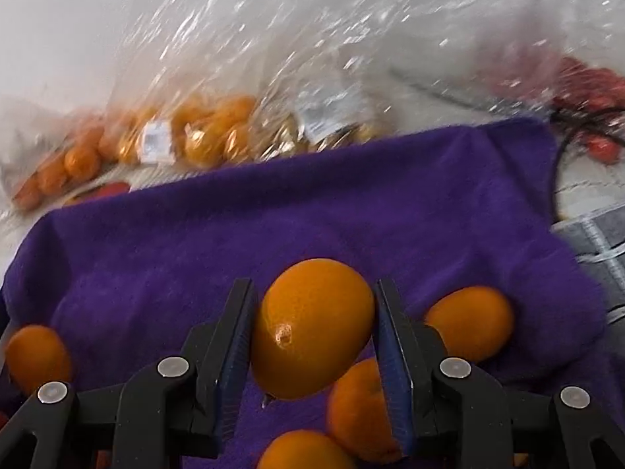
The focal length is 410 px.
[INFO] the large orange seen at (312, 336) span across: 1.2 inches
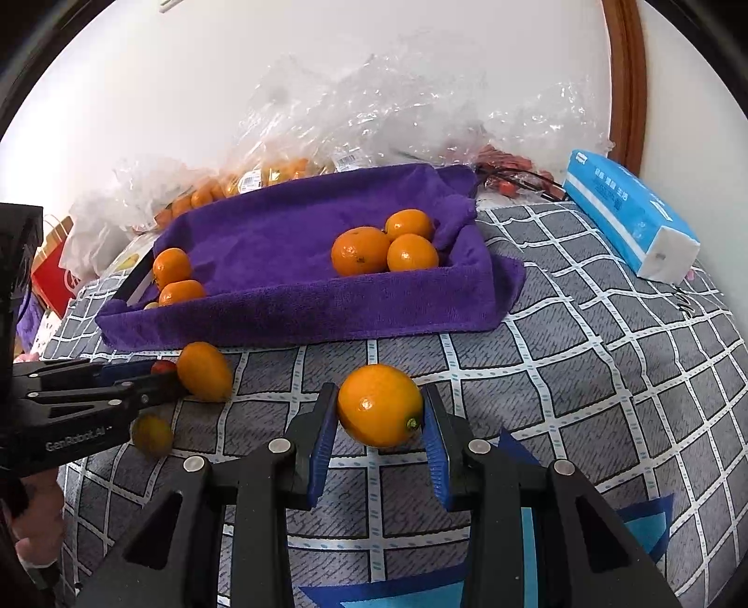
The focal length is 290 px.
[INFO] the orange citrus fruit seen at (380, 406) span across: 1.3 inches
